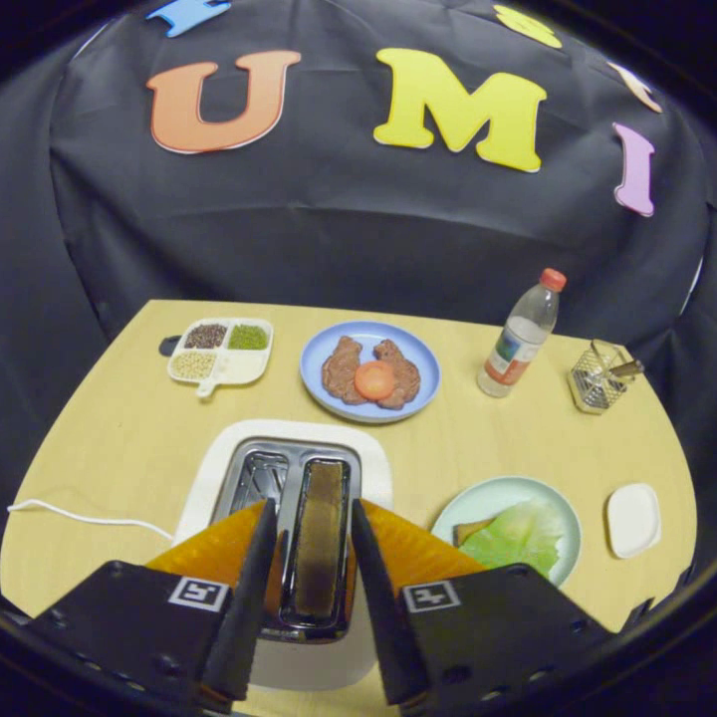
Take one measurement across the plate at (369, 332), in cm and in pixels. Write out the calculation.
Actual span ≈ 20.6 cm
Opposite edges: (301, 364), (439, 380)
Span in the image = √((439 − 301)² + (380 − 364)²) = 139 px
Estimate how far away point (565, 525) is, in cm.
25.3
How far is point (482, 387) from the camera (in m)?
0.461
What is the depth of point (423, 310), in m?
0.730
